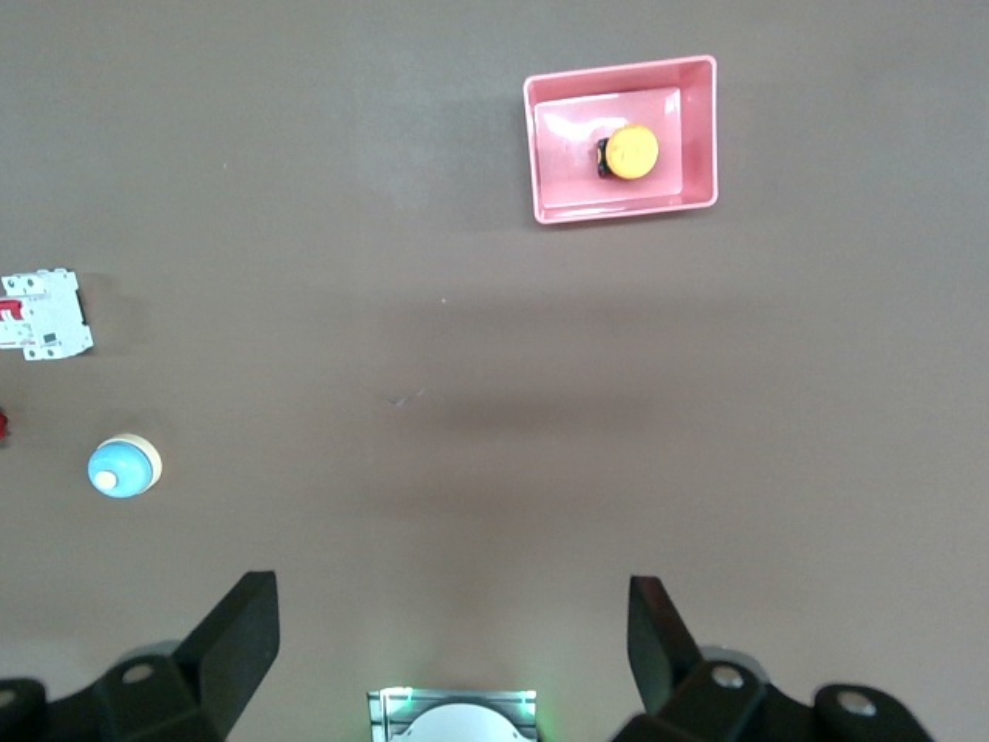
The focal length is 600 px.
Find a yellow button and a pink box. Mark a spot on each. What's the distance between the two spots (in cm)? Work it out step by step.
Yellow button: at (634, 147), depth ≈ 45.0 cm
Pink box: at (575, 108), depth ≈ 51.7 cm
Difference across the image ≈ 6.9 cm
Depth difference = 51.7 - 45.0 = 6.7 cm
Total distance = √(difference across the image² + depth difference²) = √(6.9² + 6.7²) = 9.6 cm
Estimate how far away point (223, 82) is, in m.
0.518
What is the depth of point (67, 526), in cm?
64.2
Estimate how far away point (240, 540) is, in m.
0.642
